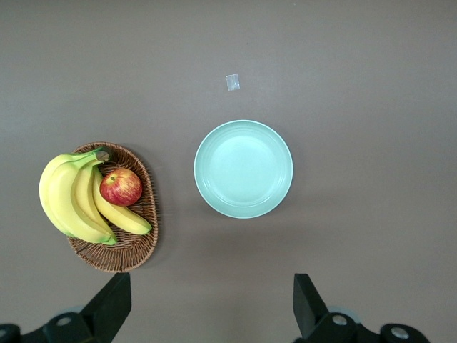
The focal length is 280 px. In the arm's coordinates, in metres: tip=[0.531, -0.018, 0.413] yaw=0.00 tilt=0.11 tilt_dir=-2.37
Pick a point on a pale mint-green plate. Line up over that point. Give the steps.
Pale mint-green plate: pixel (243, 166)
Spot straight below the gripper: (241, 172)
Error right in the picture ≈ 0.006 m
Error up in the picture ≈ 0.012 m
Picture right, in the arm's axes = (cos(yaw), sin(yaw)) = (cos(0.00), sin(0.00)) = (1.000, 0.000)
Picture up, in the arm's axes = (-sin(yaw), cos(yaw)) = (0.000, 1.000)
Move = error right * picture right + error up * picture up = 0.006 * (1.000, 0.000) + 0.012 * (0.000, 1.000) = (0.006, 0.012) m
Target = tip + move = (0.531, -0.018) + (0.006, 0.012) = (0.537, -0.006) m
Length of the move = sqrt(0.006^2 + 0.012^2) = 0.013 m
Lined up already (within 0.02 m)? 0.013 < 0.02, so yes
